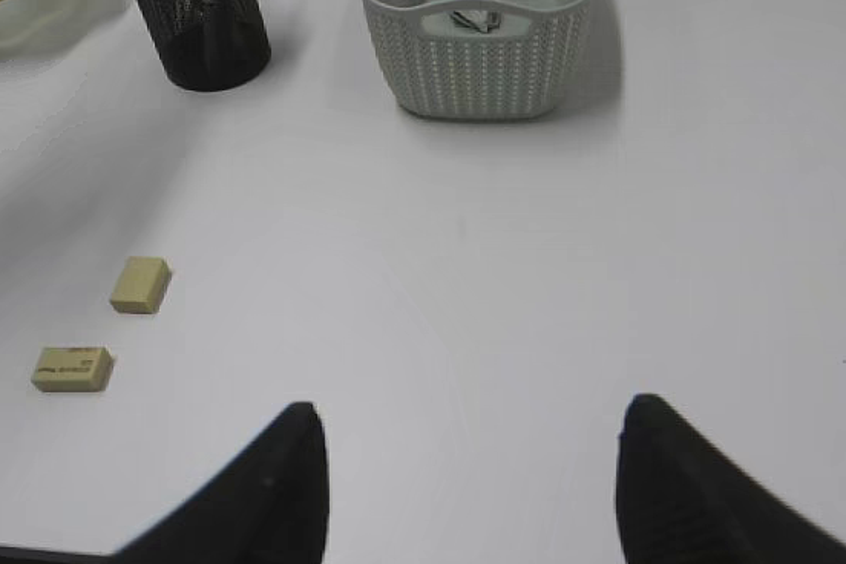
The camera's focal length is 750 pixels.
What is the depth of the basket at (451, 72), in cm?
46.6
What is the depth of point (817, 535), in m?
0.08
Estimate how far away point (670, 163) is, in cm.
48.3
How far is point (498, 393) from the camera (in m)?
0.38
